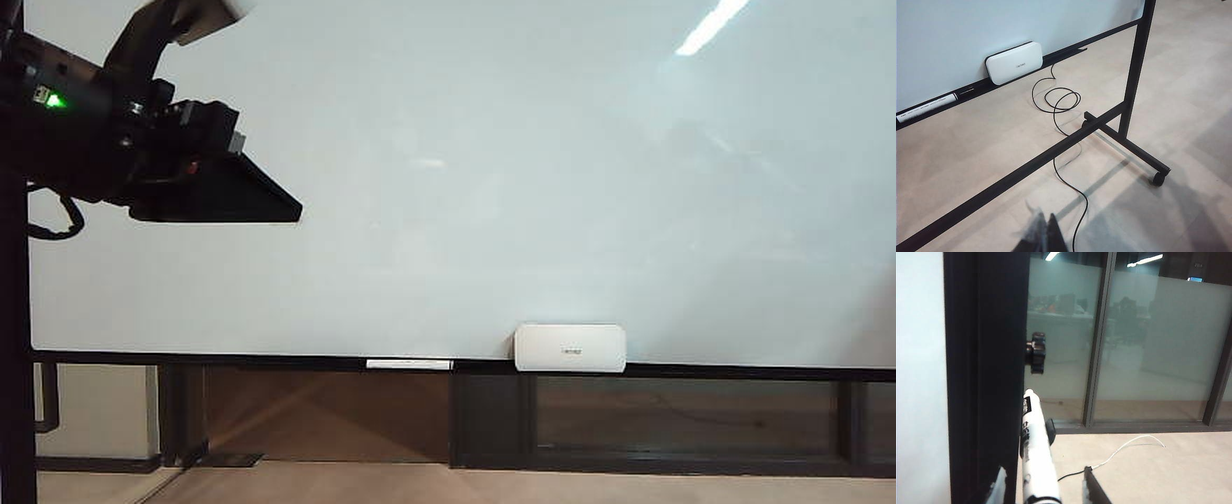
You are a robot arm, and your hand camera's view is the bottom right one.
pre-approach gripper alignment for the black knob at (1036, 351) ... left by 1 centimeter / up by 3 centimeters
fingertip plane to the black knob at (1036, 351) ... 4 centimeters
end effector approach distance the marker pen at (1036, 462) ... 1 centimeter
